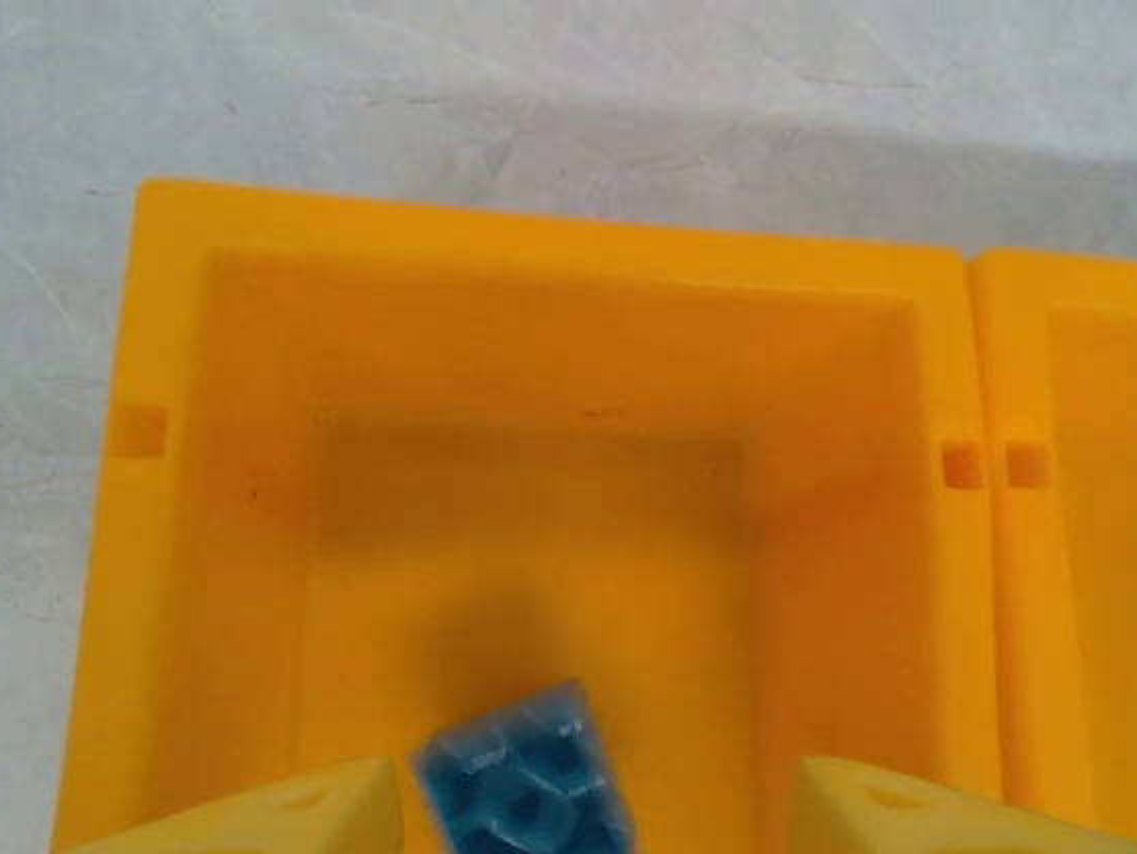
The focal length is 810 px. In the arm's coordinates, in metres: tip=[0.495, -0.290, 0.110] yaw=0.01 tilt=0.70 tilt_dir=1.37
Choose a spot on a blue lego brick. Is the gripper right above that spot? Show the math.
Blue lego brick: at (530, 809)
Going straight down, the gripper lands at: (542, 759)
Offset right in the image ≈ -0.002 m
Offset up in the image ≈ -0.009 m
Image right, in the arm's axes = (cos(yaw), sin(yaw)) = (cos(0.01), sin(0.01)) = (1.000, 0.010)
Image up, in the arm's axes = (-sin(yaw), cos(yaw)) = (-0.010, 1.000)
Move = offset right × image right + offset up × image up = -0.002 × (1.000, 0.010) + (-0.009) × (-0.010, 1.000) = (-0.002, -0.009) m
Target = tip + move = (0.495, -0.290) + (-0.002, -0.009) = (0.493, -0.299) m
Distance to move = √((-0.002)² + (-0.009)²) = 0.009 m
Lined up (within 0.02 m)? 0.009 < 0.02, so yes
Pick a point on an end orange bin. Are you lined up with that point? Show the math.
End orange bin: at (444, 462)
Going straight down, the gripper lands at: (542, 759)
Offset right in the image ≈ -0.020 m
Offset up in the image ≈ 0.061 m
Image right, in the arm's axes = (cos(yaw), sin(yaw)) = (cos(0.01), sin(0.01)) = (1.000, 0.010)
Image up, in the arm's axes = (-sin(yaw), cos(yaw)) = (-0.010, 1.000)
Move = offset right × image right + offset up × image up = -0.020 × (1.000, 0.010) + 0.061 × (-0.010, 1.000) = (-0.021, 0.061) m
Target = tip + move = (0.495, -0.290) + (-0.021, 0.061) = (0.474, -0.229) m
Distance to move = √((-0.021)² + 0.061²) = 0.065 m
Lined up (within 0.02 m)? 0.065 ≥ 0.02, so no
